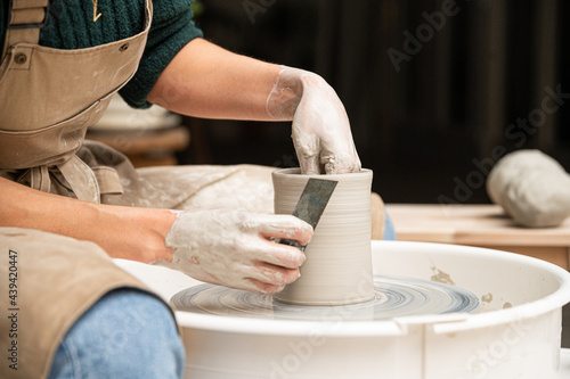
<question>How long is the clay pot from one end to the other?
(A) 2 inches (B) 5 inches</question>
<answer>(B) 5 inches</answer>
<question>From the image, estimate how long the pottery wheel really is.
(A) 12 inches (B) 8 inches</question>
<answer>(A) 12 inches</answer>
<question>the depth at the clay pot?
(A) 43 inches (B) 87 inches</question>
<answer>(A) 43 inches</answer>
